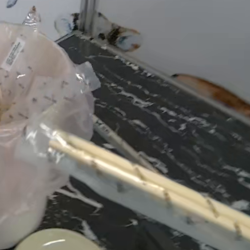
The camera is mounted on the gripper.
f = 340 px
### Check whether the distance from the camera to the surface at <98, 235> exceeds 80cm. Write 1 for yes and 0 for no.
0

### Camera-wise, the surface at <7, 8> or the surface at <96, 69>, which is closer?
The surface at <7, 8>

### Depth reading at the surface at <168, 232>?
57.0cm

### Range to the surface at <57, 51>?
40.1cm

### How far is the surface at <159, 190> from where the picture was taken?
19.0cm

